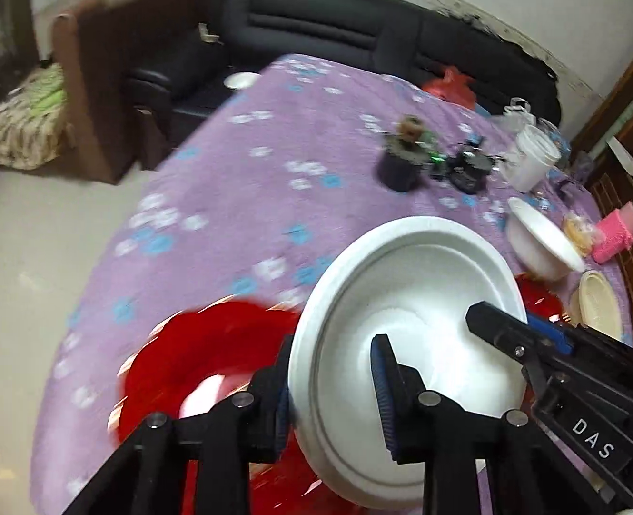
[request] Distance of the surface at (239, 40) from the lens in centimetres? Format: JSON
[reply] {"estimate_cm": 105.2}
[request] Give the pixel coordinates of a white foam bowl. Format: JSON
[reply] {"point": [415, 307]}
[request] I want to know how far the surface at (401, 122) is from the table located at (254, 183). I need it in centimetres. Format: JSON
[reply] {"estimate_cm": 18.5}
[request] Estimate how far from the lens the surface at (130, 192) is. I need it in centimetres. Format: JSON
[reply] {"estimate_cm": 116.0}
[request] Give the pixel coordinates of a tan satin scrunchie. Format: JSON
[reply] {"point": null}
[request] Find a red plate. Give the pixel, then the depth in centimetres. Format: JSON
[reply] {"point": [206, 374], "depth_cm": 19.6}
